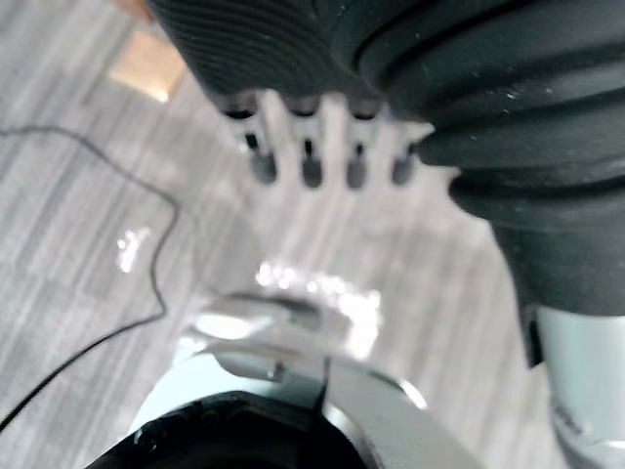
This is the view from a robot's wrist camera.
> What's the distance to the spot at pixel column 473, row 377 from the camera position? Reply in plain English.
The range from the camera to the spot at pixel column 473, row 377 is 64.1cm.
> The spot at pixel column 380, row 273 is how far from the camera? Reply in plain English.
Measured from the camera, the spot at pixel column 380, row 273 is 63.8cm away.
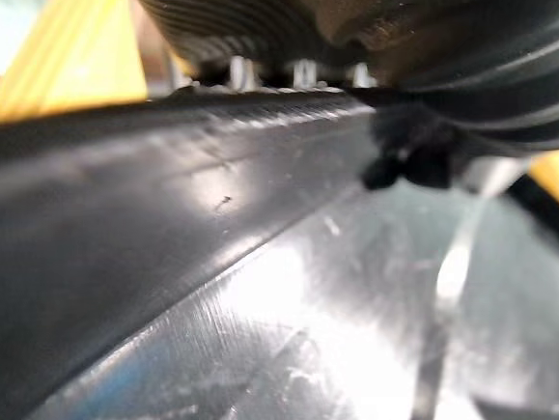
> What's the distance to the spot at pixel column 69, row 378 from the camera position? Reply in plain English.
The range from the camera to the spot at pixel column 69, row 378 is 5.9cm.
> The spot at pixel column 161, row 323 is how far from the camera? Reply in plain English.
Measured from the camera, the spot at pixel column 161, row 323 is 7.0cm away.
